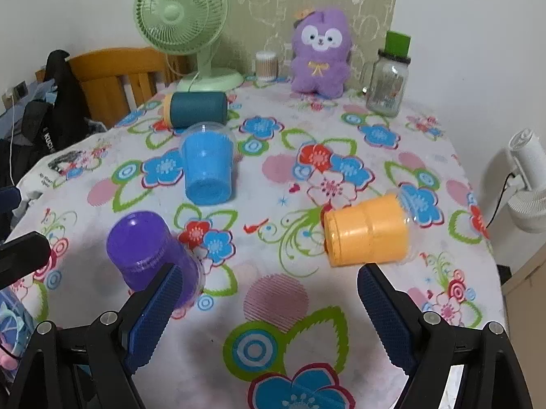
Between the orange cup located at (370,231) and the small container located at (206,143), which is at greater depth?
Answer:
small container
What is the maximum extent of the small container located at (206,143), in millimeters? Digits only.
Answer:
101
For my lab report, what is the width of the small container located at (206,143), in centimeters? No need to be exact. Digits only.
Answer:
6
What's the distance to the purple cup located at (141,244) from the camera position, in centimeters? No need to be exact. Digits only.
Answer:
16
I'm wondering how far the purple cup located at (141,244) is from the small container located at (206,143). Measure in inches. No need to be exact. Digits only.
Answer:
6
